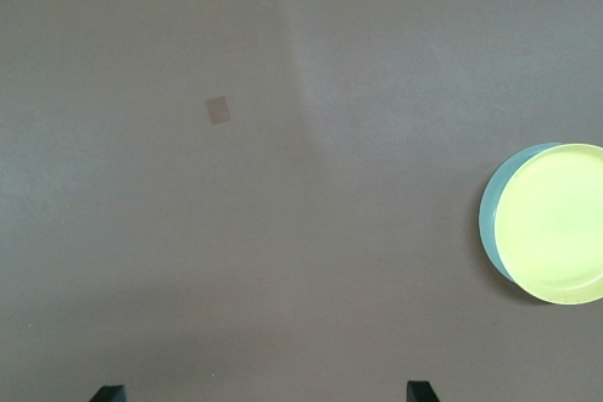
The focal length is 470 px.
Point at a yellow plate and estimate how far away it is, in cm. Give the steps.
Location: (575, 208)
Edges: (573, 144), (573, 303)
Size in pixels = 303 - 144 = 159 px
Actual size ~ 18.6 cm
Distance = focal length * actual size / size in pixels = 470 * 18.6 / 159 = 55.0 cm
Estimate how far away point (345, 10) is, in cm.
54.7
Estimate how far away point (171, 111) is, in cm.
55.1
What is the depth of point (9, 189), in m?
0.553
